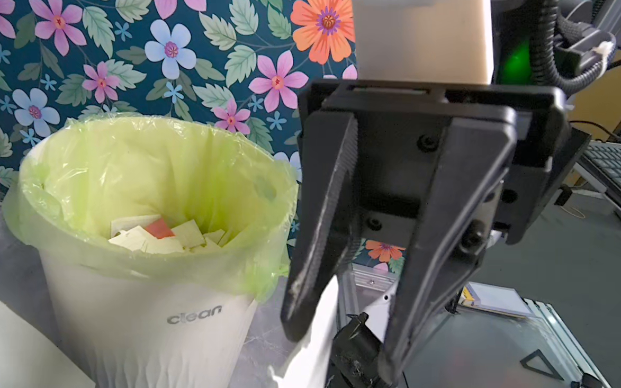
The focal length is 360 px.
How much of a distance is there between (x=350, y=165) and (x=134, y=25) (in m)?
0.59

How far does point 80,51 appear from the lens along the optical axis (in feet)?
1.98

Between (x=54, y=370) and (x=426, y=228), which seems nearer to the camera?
(x=426, y=228)

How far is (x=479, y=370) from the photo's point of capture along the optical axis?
67.3 cm

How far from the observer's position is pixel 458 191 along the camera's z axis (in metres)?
0.12

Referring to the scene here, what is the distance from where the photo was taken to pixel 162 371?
0.34 m

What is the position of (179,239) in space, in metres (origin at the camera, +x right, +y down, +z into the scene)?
(-0.188, 0.061, 0.491)

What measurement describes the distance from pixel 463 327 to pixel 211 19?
2.431 feet

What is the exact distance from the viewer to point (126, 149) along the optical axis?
1.429 ft

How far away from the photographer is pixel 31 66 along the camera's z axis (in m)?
0.61

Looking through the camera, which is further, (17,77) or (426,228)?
(17,77)

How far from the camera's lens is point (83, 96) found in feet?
2.10

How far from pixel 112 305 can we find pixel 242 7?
18.79 inches

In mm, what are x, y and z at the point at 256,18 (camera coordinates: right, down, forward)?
(-92, -266, 589)

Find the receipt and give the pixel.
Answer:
[312,342]

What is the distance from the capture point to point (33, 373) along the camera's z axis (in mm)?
255

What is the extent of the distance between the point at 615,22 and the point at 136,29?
29.31 inches
